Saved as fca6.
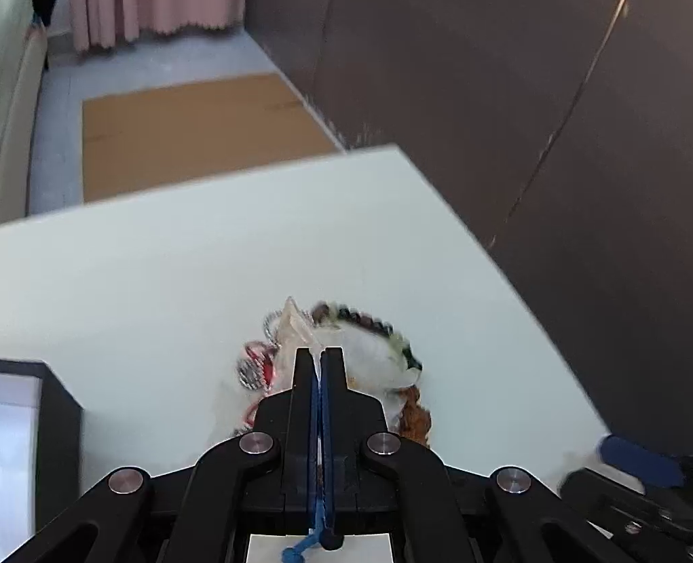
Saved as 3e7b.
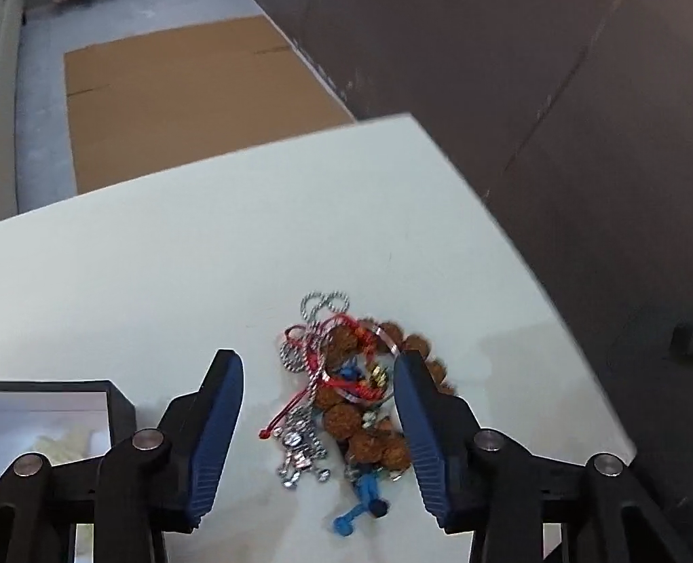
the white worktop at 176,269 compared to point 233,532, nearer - Point 233,532.
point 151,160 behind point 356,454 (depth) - 0.613 meters.
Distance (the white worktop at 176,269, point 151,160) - 0.696 meters.
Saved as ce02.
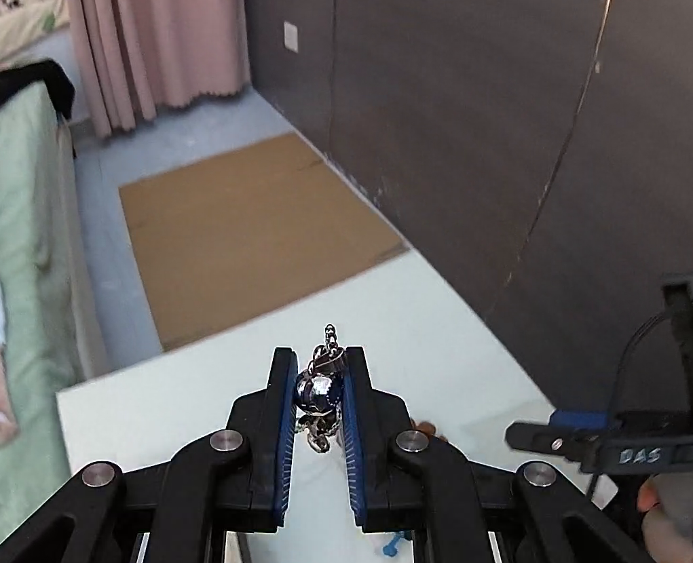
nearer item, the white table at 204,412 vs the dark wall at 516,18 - The white table.
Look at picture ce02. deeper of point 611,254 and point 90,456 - Point 611,254.
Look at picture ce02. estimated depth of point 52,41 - 1.070 meters.
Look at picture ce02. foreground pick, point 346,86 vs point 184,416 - Point 184,416.
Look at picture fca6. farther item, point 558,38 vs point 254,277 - Point 558,38.
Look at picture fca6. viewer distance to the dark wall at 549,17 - 0.489 meters.
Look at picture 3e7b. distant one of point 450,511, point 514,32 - Point 514,32.
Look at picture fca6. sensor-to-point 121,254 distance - 0.250 meters.
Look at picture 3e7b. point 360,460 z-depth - 0.200 meters.
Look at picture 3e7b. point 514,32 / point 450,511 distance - 0.713 meters.
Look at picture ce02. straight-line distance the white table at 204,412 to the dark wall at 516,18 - 0.732 meters.
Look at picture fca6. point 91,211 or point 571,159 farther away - Point 571,159.
